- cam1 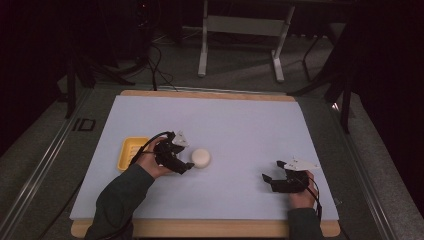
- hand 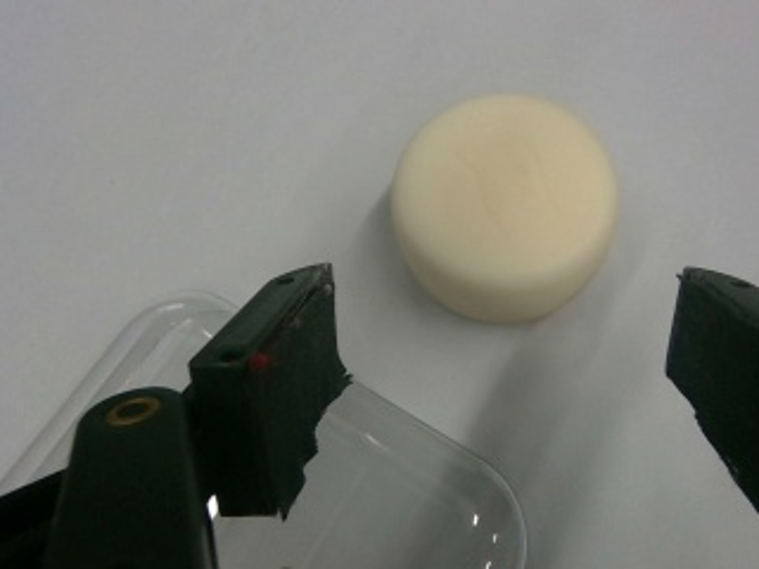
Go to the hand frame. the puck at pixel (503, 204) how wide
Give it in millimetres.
about 62mm
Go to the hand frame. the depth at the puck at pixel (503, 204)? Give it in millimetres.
about 138mm
